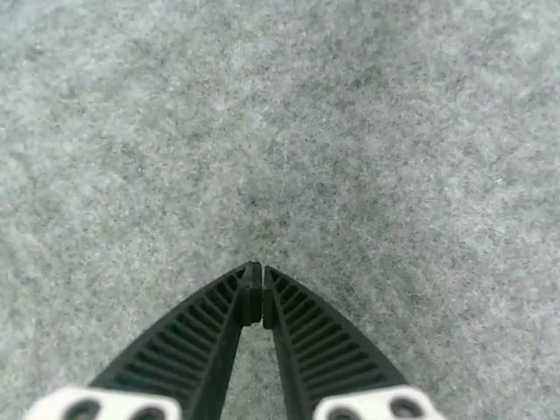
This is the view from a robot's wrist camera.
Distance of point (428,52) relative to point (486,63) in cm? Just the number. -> 2.1
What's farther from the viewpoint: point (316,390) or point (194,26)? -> point (194,26)
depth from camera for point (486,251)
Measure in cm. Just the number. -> 13.4
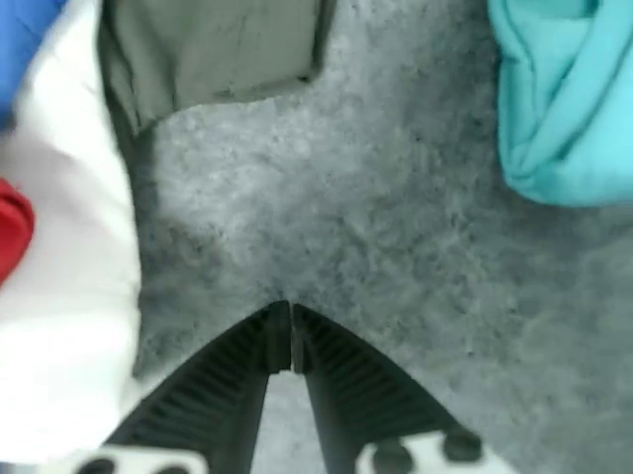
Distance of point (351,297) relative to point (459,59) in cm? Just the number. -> 6.8
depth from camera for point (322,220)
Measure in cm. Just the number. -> 12.1
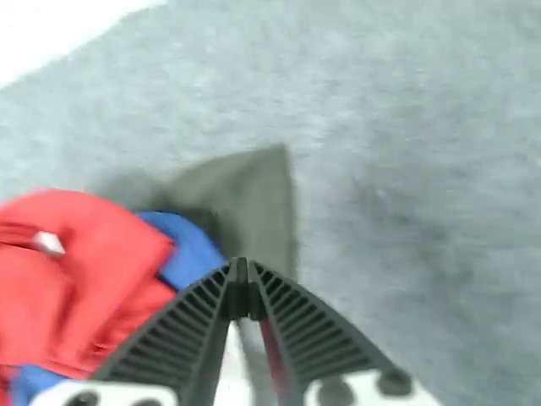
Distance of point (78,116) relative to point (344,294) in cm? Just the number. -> 29.5
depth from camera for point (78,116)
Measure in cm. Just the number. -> 36.7
